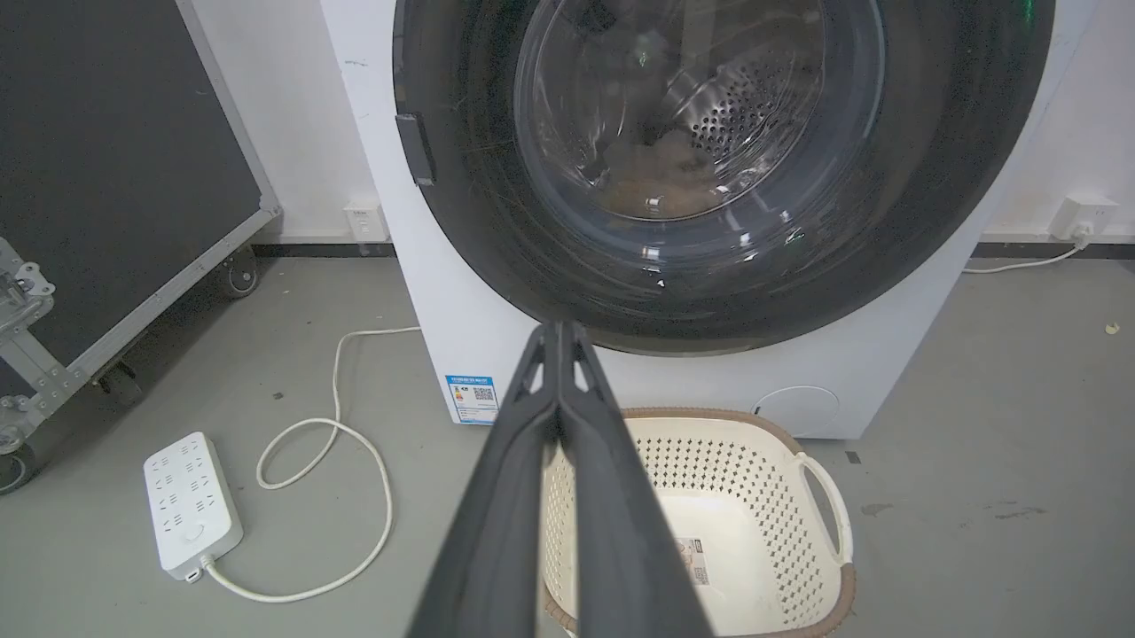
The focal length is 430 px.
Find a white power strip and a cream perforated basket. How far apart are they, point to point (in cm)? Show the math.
White power strip: pixel (199, 530), depth ≈ 57.3 cm
Cream perforated basket: pixel (727, 463), depth ≈ 56.3 cm
Gap in the image plane ≈ 72.3 cm
Depth gap = 57.3 − 56.3 = 1.0 cm
Distance = √(gap in the image plane² + depth gap²) = √(72.3² + 1.0²) = 72.3 cm
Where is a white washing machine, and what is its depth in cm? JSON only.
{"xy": [699, 174], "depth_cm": 43.1}
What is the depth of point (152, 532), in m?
0.605
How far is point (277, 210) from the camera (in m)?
1.105
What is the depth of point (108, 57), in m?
0.675
